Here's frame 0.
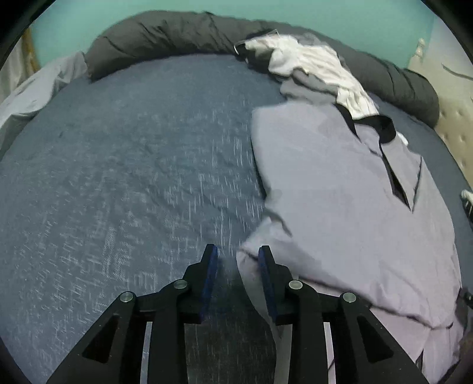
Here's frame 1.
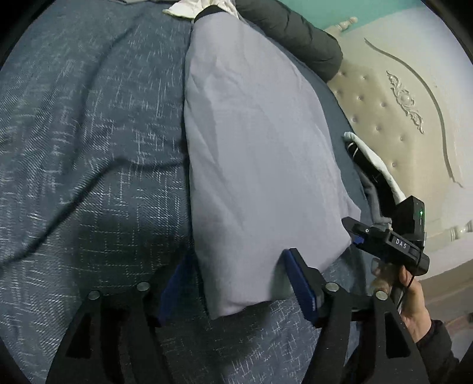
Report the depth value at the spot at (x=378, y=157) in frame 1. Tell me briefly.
About 18.8 inches.

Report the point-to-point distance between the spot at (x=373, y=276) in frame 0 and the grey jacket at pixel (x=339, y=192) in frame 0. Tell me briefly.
3.7 inches or so.

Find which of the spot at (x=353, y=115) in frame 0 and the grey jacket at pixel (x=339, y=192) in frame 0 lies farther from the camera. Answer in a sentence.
The spot at (x=353, y=115) in frame 0 lies farther out.

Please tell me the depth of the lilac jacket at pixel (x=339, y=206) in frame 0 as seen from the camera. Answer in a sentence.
The camera is 6.3 inches from the lilac jacket at pixel (x=339, y=206) in frame 0.

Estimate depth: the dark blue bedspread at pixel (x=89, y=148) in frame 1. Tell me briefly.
Roughly 3.2 inches.

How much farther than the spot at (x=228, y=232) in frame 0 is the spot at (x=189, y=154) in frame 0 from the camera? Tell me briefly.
Just about 1.9 inches.

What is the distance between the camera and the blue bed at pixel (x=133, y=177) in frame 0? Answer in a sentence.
That's 7.5 inches.

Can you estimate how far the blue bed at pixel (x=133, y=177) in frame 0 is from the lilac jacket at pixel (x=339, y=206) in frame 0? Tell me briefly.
Estimated: 9.0 inches.

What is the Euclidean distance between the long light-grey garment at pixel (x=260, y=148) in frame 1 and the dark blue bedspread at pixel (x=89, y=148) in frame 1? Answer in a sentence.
The distance is about 4.8 inches.

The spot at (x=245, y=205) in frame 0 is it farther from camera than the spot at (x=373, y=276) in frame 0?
Yep.

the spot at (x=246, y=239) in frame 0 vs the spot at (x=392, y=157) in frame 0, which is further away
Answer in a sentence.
The spot at (x=392, y=157) in frame 0 is further away.

